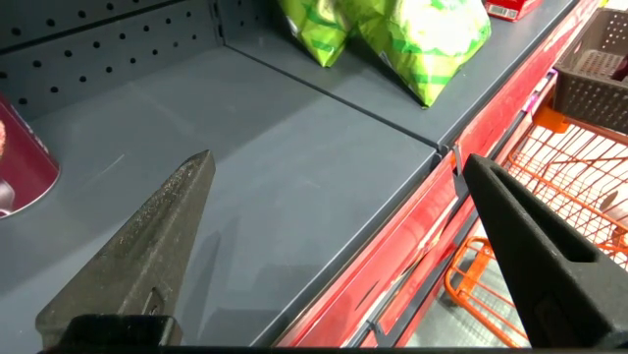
Depth reading at point (78,316) in m? Return JSON.
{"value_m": 0.063}
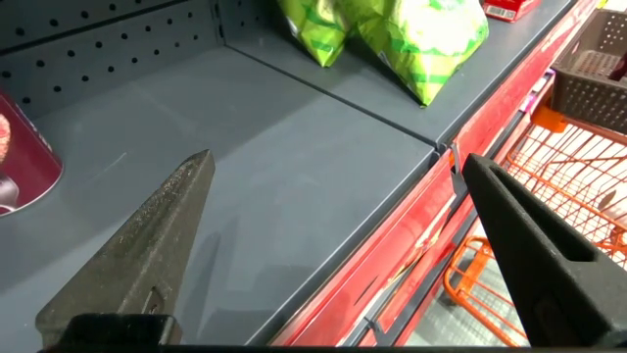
Depth reading at the green chip bags at (411,28) in m? Return JSON.
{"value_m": 0.300}
